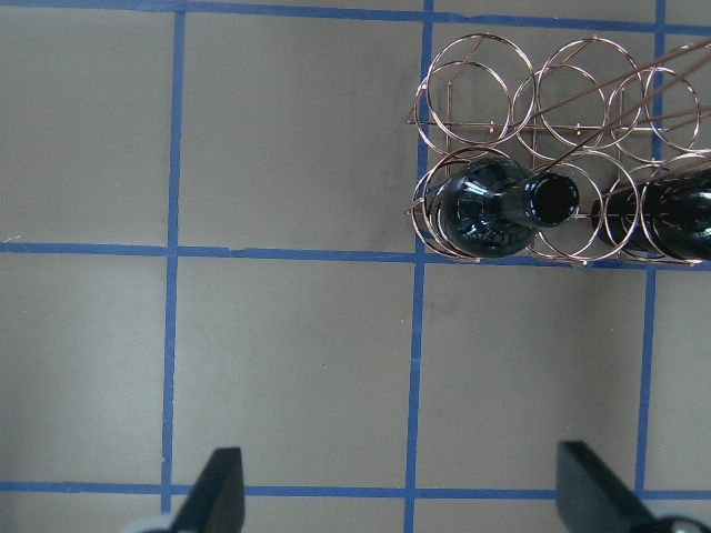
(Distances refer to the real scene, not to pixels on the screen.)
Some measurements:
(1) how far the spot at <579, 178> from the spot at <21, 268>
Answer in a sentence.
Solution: The real-world distance between the spot at <579, 178> and the spot at <21, 268> is approximately 558mm.
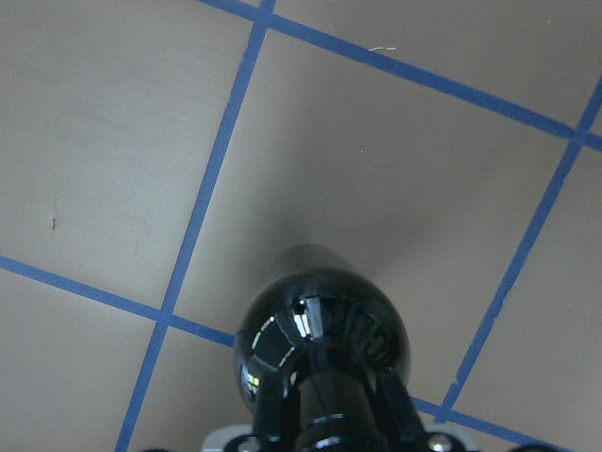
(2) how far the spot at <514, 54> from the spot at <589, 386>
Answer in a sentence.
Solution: The real-world distance between the spot at <514, 54> and the spot at <589, 386> is approximately 268mm.
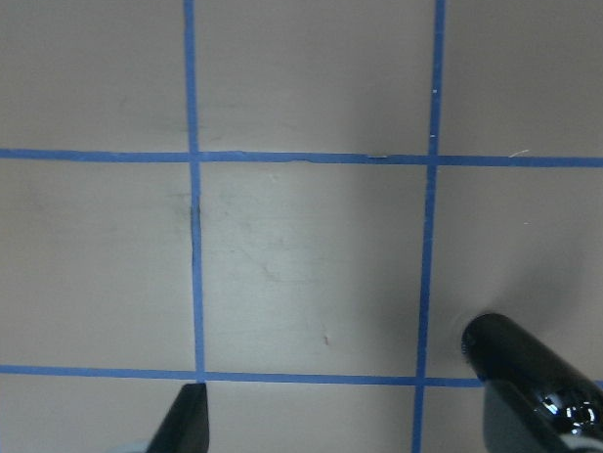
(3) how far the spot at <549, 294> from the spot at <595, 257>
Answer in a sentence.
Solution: The real-world distance between the spot at <549, 294> and the spot at <595, 257> is approximately 59mm.
